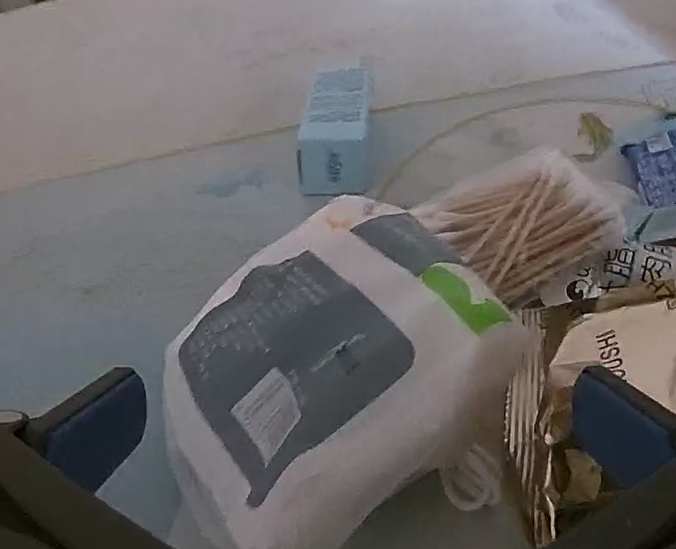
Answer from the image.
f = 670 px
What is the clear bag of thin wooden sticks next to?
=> It is next to the large white package, just behind it and to the right.
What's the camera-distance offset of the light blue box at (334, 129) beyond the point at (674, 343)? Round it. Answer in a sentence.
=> It's 5 inches deeper.
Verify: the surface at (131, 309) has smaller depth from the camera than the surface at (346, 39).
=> yes
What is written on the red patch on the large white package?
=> The large white package has no red patch; its big printed patch is dark grey.
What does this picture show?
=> A gripper's two jaws reach toward a cluttered pale surface holding a white package with grey and green printing, a bag of thin wooden sticks, a small light blue box and some shiny gold packaging.
